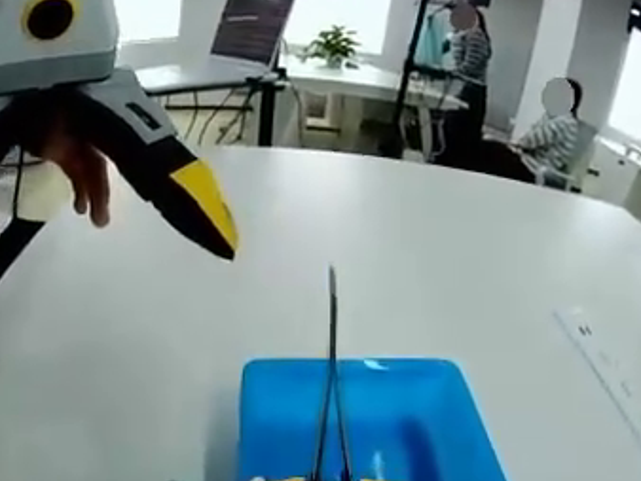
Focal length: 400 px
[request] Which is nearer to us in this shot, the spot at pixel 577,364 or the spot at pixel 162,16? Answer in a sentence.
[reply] Looking at the spot at pixel 577,364 and the spot at pixel 162,16, the camera sits closer to the spot at pixel 577,364.
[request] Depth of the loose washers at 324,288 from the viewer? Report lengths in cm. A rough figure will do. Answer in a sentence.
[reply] I can't tell, because I don't see any loose washers.
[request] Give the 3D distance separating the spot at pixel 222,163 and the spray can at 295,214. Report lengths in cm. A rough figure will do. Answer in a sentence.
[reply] I can't answer that: there isn't a spray can in the photo.
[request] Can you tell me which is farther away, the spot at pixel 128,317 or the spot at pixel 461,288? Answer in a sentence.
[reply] Of the spot at pixel 128,317 and the spot at pixel 461,288, the one sitting further away is the spot at pixel 461,288.
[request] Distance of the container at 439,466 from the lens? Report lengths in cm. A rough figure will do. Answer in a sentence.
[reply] The camera depth at the container at 439,466 is 20 cm.
